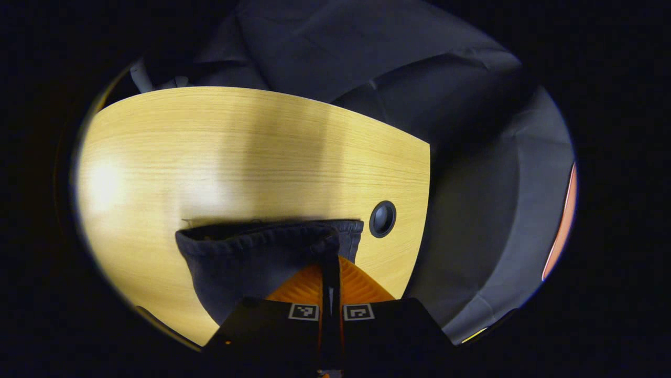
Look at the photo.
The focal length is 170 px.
<question>does the camera sit more than 50 cm from the surface at x=471, y=146
Yes or no?</question>
<answer>No</answer>
<question>Tell me the distance from the viewpoint to the surface at x=440, y=264. [cm]</question>
<answer>27.7 cm</answer>
<question>If I'm looking through this camera, how far away is the surface at x=367, y=74 in cm?</question>
<answer>35.9 cm</answer>
<question>Compare the surface at x=296, y=150 with the surface at x=437, y=107: which one is closer to the camera?</question>
<answer>The surface at x=296, y=150</answer>
<question>What's the camera's distance to the surface at x=445, y=144 in cm?</question>
<answer>29.2 cm</answer>
<question>How far away from the viewer does the surface at x=339, y=68 sit in cm?</question>
<answer>36.7 cm</answer>
